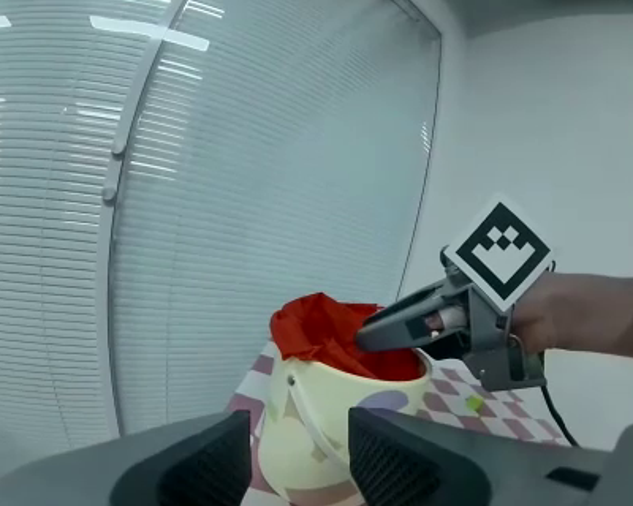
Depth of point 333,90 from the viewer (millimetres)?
756 mm
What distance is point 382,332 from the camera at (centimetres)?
21.1 cm
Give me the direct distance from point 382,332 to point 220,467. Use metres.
0.181 m
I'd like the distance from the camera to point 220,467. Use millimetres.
57 mm
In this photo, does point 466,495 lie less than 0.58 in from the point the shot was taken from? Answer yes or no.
no
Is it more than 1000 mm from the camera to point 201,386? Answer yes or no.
no
